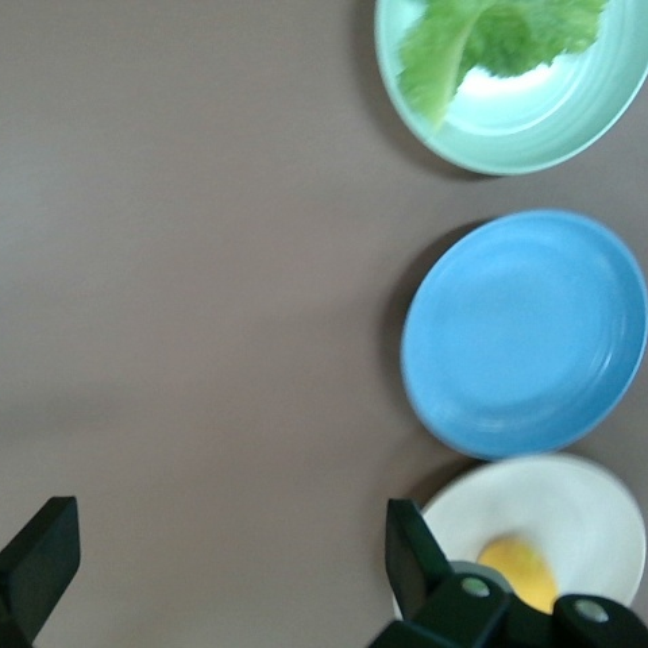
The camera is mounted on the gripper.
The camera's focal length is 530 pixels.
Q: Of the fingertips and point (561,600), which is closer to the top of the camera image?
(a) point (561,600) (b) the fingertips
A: b
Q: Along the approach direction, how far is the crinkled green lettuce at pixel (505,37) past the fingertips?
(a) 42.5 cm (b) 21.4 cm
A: b
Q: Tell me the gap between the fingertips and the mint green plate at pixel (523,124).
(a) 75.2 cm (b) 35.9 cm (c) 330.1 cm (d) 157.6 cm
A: b
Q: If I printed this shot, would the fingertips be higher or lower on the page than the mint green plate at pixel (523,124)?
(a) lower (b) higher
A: a
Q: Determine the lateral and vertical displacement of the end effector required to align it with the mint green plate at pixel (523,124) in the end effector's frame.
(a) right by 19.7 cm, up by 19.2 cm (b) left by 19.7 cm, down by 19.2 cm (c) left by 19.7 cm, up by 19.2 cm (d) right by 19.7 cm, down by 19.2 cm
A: a
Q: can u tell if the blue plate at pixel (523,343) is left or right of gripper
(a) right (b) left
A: a
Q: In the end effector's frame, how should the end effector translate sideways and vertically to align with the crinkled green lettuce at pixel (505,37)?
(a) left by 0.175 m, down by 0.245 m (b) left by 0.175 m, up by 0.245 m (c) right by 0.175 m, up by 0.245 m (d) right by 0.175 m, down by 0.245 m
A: c
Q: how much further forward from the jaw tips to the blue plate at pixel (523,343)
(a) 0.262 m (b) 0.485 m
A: a
